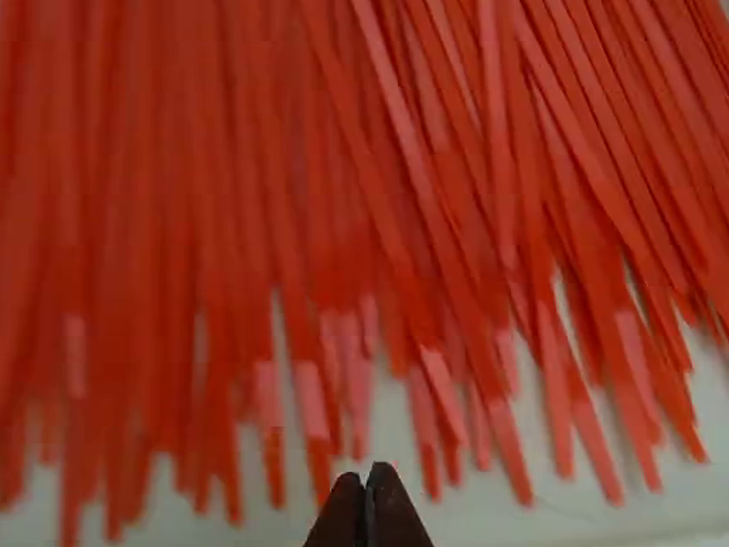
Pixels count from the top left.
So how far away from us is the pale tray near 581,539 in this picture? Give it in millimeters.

Approximately 129 millimeters

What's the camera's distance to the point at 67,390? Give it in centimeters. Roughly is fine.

Approximately 13 centimeters

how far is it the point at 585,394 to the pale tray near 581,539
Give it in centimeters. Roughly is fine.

Approximately 4 centimeters

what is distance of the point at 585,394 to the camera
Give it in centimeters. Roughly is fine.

Approximately 14 centimeters

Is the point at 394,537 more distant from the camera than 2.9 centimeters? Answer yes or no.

Yes

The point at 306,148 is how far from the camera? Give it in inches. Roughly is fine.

Approximately 6 inches

